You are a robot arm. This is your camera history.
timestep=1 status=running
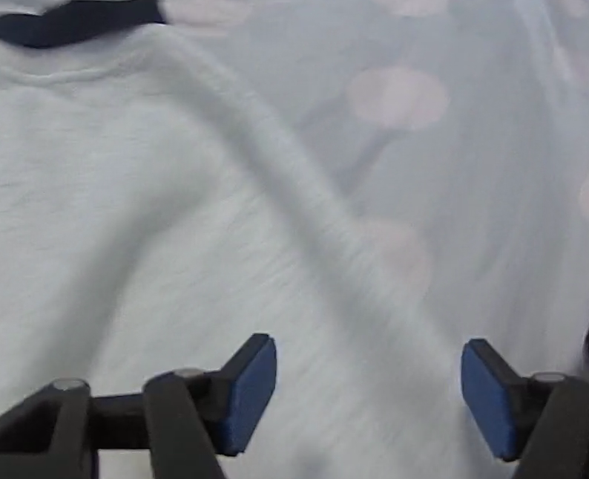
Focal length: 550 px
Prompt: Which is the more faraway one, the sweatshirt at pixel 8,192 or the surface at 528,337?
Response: the sweatshirt at pixel 8,192

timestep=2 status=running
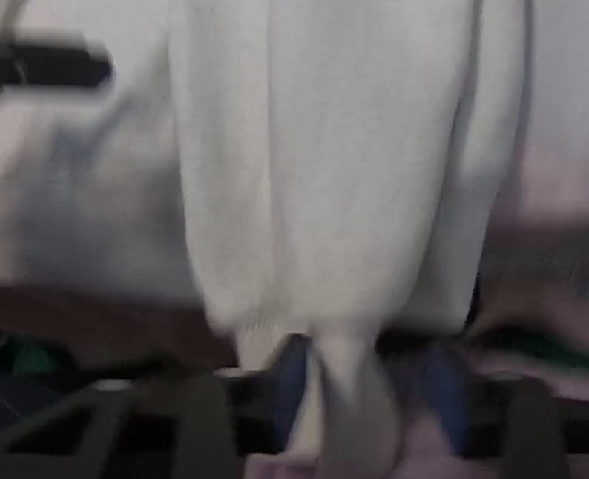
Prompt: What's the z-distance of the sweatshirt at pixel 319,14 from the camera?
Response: 199 millimeters

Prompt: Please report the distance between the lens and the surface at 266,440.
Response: 92 millimeters

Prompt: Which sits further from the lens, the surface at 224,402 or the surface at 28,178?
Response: the surface at 28,178

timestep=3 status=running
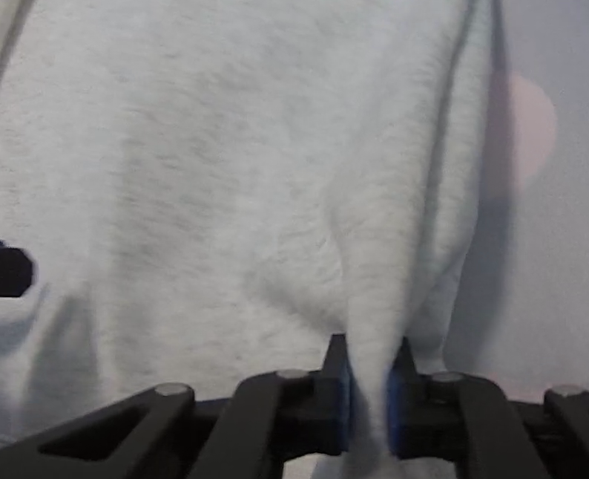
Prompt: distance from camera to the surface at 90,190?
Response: 274 millimeters

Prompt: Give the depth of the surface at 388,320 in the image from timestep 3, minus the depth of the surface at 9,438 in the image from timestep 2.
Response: 56 millimeters

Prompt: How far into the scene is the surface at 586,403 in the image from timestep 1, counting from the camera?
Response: 80 millimeters

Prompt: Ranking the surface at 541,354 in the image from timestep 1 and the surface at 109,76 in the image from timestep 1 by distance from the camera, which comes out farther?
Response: the surface at 109,76 in the image from timestep 1

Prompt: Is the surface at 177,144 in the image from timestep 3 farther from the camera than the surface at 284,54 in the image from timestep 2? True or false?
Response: true

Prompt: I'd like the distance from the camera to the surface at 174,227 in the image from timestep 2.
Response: 281 millimeters

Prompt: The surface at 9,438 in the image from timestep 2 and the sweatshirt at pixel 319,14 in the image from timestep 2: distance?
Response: 178 millimeters

